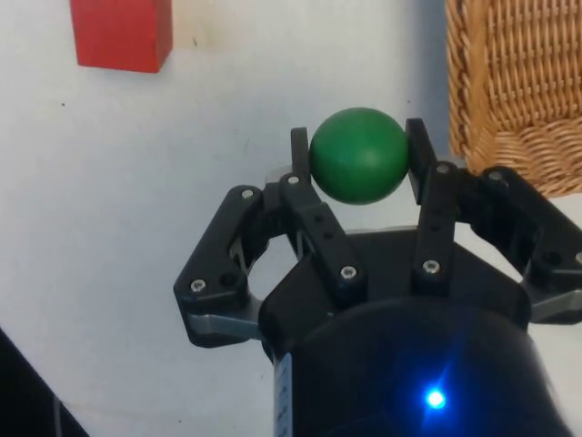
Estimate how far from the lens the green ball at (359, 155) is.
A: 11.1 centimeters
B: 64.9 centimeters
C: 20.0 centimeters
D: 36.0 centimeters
C
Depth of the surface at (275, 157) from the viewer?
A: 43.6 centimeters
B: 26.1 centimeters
A
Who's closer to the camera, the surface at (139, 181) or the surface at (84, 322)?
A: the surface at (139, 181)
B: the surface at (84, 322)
A
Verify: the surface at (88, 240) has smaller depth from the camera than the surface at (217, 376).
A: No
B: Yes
B
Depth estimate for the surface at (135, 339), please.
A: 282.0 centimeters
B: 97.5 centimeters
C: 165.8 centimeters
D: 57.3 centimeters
D
